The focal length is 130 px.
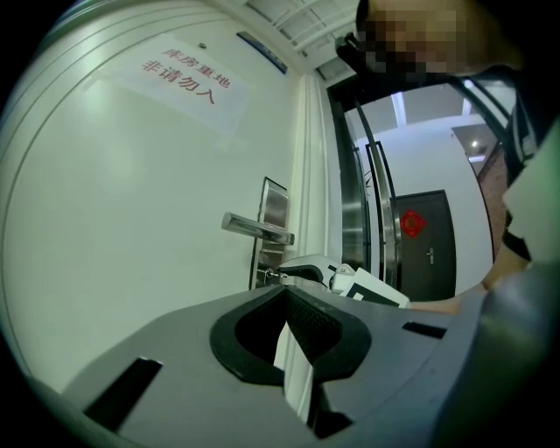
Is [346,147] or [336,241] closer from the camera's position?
[336,241]

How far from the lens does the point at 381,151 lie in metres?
1.424

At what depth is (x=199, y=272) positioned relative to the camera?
6.89 inches

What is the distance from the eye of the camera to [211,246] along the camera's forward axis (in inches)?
7.65

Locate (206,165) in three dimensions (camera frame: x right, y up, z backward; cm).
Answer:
(-12.6, 9.8, -19.7)

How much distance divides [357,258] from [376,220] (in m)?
0.934

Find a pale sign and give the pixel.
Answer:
[179,79]

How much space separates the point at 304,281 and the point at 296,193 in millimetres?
217

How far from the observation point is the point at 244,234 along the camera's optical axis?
0.576 feet

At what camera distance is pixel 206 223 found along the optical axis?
192 mm

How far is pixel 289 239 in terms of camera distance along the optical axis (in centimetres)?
22.8

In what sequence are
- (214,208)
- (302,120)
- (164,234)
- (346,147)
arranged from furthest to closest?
(346,147), (302,120), (214,208), (164,234)

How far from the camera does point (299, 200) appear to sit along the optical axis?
324mm

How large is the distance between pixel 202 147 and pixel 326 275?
294 mm

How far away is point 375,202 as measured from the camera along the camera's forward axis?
48.70 inches

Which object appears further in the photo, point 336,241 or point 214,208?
point 336,241

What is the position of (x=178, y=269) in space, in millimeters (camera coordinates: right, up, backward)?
(-145, -67, -155)

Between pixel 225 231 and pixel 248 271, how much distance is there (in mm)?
86
